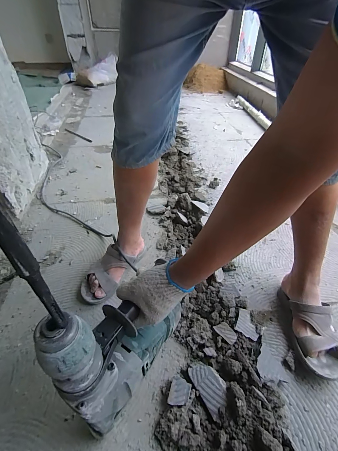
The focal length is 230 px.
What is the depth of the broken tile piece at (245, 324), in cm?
61.6
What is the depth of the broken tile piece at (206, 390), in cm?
50.2
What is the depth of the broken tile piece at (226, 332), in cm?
59.6
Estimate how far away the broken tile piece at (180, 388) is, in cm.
49.3
